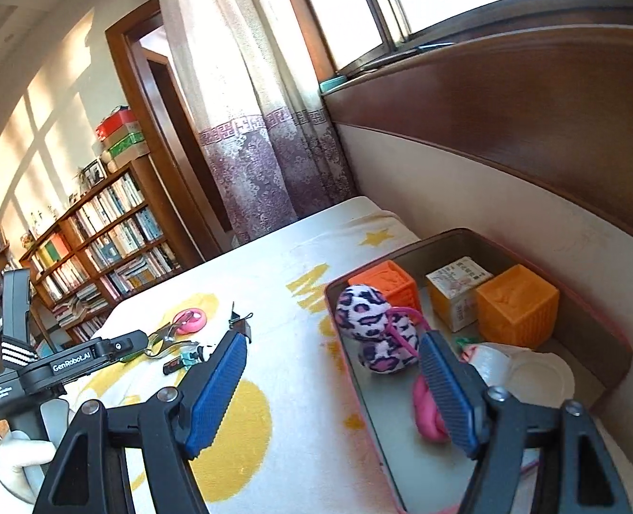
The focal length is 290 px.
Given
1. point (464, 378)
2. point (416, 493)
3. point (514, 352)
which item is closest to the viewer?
point (464, 378)

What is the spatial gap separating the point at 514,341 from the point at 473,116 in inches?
7.59

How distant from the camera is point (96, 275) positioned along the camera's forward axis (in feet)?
5.541

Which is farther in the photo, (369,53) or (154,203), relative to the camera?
(154,203)

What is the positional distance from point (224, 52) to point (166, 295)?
2.453ft

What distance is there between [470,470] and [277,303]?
1.094ft

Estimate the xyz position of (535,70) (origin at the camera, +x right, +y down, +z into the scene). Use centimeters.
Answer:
(13.5, -11.8, 11.4)

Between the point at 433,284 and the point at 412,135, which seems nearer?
the point at 433,284

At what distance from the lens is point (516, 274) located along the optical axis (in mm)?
204

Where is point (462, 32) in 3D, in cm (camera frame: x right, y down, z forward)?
(18.2, -29.0, 25.4)

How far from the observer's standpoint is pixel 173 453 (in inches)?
2.06

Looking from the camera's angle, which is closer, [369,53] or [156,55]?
[369,53]

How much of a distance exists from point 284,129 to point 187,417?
0.930 meters

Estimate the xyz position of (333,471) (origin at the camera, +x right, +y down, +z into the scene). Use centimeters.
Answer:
(1.1, 16.4, 17.8)

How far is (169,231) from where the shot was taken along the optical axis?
5.393ft

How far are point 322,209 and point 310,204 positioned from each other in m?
0.049

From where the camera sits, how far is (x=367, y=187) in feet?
2.834

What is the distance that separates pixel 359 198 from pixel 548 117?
21.67 inches

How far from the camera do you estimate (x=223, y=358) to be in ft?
0.313

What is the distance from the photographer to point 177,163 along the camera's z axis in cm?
166.7

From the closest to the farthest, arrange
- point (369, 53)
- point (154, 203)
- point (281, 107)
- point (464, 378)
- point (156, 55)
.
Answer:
point (464, 378) → point (369, 53) → point (281, 107) → point (154, 203) → point (156, 55)

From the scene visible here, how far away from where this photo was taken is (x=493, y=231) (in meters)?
0.273

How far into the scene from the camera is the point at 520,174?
18.0cm
